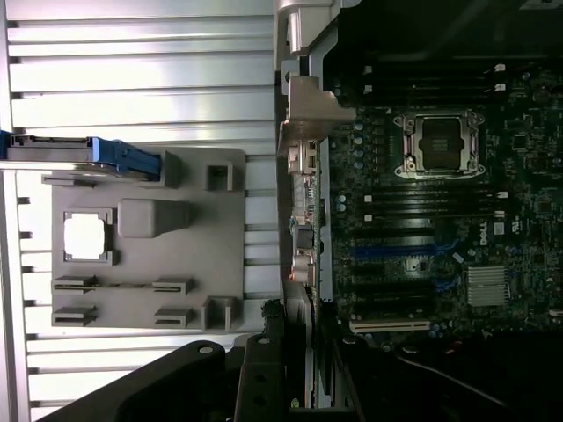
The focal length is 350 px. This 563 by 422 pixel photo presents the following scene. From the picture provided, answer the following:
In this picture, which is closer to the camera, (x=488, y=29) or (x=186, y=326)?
(x=488, y=29)

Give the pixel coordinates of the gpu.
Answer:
(307,352)

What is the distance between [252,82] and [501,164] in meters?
0.295

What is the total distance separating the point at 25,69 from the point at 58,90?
0.044m

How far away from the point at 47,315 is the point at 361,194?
0.390m

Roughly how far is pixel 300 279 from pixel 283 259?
0.732ft

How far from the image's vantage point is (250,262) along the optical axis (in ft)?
1.320

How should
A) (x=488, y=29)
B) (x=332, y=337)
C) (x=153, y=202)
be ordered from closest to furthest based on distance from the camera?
1. (x=332, y=337)
2. (x=153, y=202)
3. (x=488, y=29)

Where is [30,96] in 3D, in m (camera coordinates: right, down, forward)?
(-0.289, -0.138, 0.396)

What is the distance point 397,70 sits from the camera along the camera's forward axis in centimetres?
37.3

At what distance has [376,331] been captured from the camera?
1.241 feet

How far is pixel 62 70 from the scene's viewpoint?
393 mm

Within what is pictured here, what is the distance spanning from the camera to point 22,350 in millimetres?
403

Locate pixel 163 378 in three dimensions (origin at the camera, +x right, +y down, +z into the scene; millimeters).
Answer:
(-29, 40, 85)

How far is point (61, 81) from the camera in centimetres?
39.3

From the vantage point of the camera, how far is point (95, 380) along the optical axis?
1.328 feet

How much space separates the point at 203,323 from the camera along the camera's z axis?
1.171 feet

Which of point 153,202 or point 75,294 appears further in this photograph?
point 75,294
